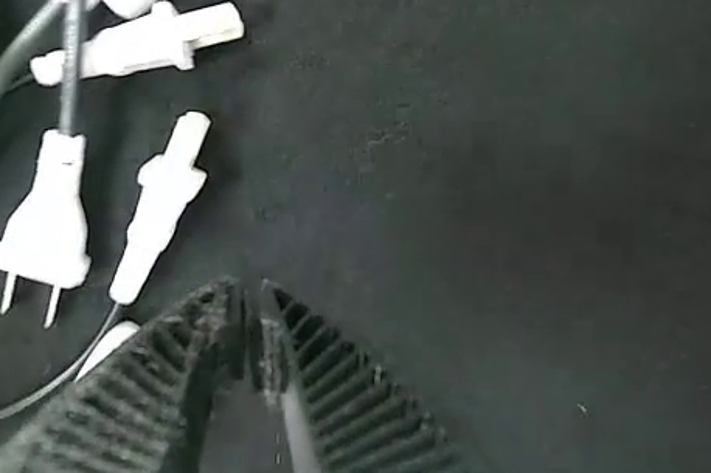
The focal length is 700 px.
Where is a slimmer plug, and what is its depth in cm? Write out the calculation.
Position in the image: (160, 197)
Opposite edges: (115, 274), (207, 116)
Span in pixels = √((207 - 115)² + (274 - 116)²) = 183 px
True span ≈ 5.1 cm
Depth = focal length · true span / span in pixels = 700 · 5.1 / 183 = 19.5 cm
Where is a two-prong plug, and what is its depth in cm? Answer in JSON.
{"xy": [42, 228], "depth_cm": 17.9}
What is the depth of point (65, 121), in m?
0.174
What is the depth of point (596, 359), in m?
0.197
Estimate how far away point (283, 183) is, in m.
0.192
